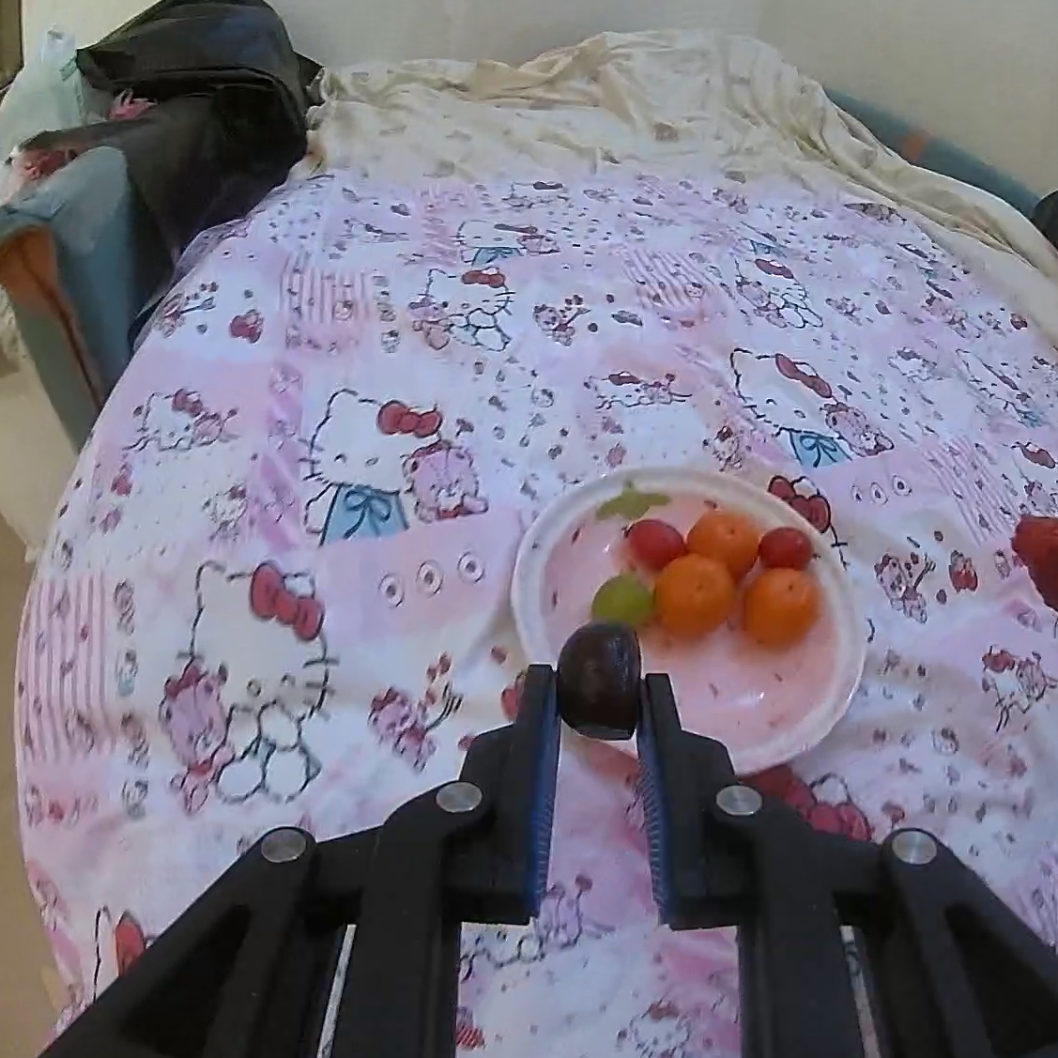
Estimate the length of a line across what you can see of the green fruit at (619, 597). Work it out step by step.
Real span ~ 3.1 cm
Opposite edges: (595, 594), (653, 603)
Apparent span = sqrt((653 - 595)**2 + (603 - 594)**2) = 59 px
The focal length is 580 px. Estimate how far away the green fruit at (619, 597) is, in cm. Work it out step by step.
Depth = focal length * real span / apparent span = 580 * 3.1 / 59 = 30.5 cm
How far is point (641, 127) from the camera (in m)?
0.997
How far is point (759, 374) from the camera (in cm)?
45.7
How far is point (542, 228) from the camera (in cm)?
58.9
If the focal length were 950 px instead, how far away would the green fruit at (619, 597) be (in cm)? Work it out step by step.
Depth = focal length * real span / apparent span = 950 * 3.1 / 59 = 49.9 cm
